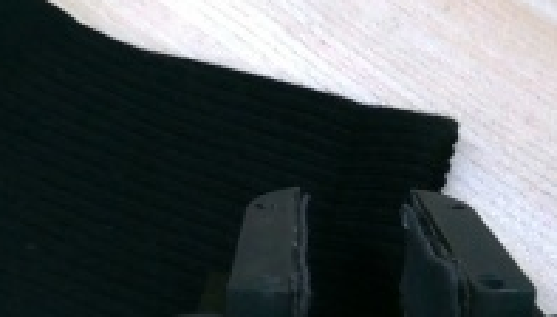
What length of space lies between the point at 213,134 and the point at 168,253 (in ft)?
0.095

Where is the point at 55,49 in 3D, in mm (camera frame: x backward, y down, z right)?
(-152, -26, -54)

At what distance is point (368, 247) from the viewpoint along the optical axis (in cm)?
11.2

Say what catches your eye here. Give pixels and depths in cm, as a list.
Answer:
- ribbed cuff [368, 168]: 12.2 cm

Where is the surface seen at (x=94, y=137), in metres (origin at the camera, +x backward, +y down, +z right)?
(-0.142, -0.005, -0.041)

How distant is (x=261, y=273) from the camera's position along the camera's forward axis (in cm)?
7.5

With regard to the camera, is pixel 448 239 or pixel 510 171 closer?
pixel 448 239

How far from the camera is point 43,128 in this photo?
0.143 meters

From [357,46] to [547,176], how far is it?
0.176ft

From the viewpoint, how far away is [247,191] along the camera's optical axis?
134 millimetres

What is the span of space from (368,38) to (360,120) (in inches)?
0.96

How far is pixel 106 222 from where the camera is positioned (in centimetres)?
13.4

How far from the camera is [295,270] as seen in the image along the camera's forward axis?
0.078m

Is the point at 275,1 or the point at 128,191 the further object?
the point at 275,1

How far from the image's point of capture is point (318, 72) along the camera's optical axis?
0.488ft

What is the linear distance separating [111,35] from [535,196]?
0.108 m

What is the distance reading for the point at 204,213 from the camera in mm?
134

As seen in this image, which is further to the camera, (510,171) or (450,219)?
(510,171)
